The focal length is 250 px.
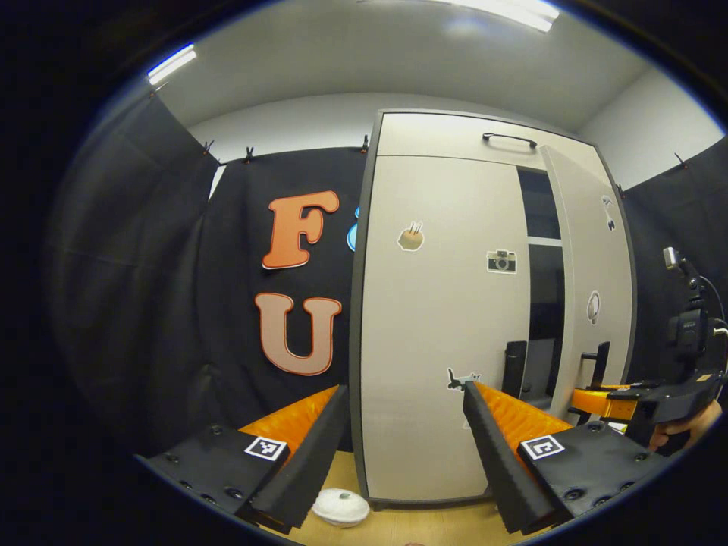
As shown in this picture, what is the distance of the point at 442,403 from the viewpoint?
297mm

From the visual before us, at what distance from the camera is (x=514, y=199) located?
0.324 m

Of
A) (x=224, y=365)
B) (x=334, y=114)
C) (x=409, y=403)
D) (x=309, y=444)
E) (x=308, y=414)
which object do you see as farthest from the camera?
(x=334, y=114)

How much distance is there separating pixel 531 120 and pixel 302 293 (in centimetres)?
228.2

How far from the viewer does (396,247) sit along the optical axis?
0.352m

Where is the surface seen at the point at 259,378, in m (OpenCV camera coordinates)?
(-0.430, 0.459, 0.814)

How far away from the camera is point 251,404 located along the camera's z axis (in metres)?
0.784

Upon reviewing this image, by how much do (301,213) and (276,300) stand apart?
0.365m

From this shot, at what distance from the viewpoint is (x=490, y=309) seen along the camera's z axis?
30.7cm

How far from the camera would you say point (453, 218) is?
13.47 inches

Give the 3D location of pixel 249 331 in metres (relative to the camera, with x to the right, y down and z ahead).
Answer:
(-0.440, 0.243, 0.818)

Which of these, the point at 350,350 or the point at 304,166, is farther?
the point at 304,166

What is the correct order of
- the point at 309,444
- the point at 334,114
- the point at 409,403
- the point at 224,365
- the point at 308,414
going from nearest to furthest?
the point at 309,444 < the point at 308,414 < the point at 409,403 < the point at 224,365 < the point at 334,114

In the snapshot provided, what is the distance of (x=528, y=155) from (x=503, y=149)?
0.054 metres

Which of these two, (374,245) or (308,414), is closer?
(308,414)

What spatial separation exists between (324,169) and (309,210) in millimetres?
213

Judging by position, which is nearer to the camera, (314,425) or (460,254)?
(314,425)

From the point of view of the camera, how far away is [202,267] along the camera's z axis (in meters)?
0.768

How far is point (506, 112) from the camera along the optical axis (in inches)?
51.99

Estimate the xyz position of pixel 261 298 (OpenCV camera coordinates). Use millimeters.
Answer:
(-369, 99, 806)

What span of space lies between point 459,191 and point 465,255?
0.402ft

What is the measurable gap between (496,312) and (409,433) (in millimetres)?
256

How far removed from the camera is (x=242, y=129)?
158.4cm
